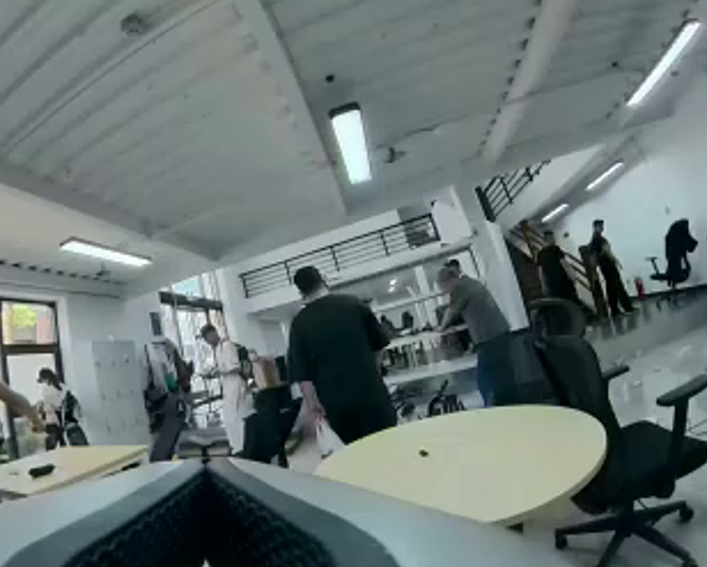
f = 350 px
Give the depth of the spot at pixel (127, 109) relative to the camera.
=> Estimated at 1.73 meters.
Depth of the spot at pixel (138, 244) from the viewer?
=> 3.75 meters from the camera.
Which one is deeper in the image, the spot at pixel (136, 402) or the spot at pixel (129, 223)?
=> That would be the spot at pixel (136, 402).
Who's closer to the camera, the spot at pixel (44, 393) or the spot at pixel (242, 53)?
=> The nearer one is the spot at pixel (242, 53).
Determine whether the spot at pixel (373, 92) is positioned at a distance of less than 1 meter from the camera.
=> Nope
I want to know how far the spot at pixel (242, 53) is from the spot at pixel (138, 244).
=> Somewhere around 2.99 meters.
